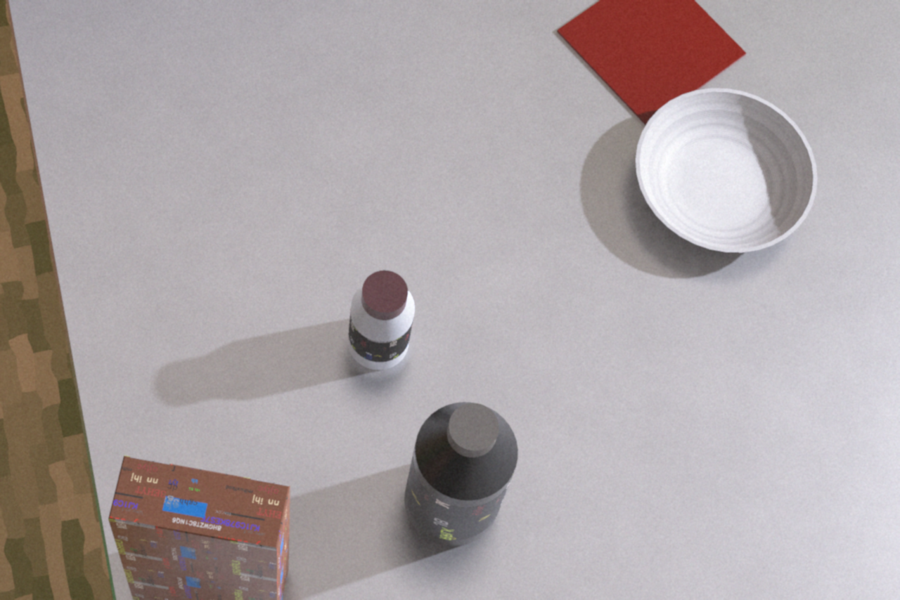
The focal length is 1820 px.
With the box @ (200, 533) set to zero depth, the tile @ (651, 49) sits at 14 in.
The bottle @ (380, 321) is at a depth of 47 in.
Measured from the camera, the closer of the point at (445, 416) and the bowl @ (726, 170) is the point at (445, 416).
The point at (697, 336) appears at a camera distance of 51 in.
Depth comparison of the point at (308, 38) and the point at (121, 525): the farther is the point at (308, 38).
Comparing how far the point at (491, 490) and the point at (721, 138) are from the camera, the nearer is the point at (491, 490).
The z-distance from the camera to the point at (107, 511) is 47 in.
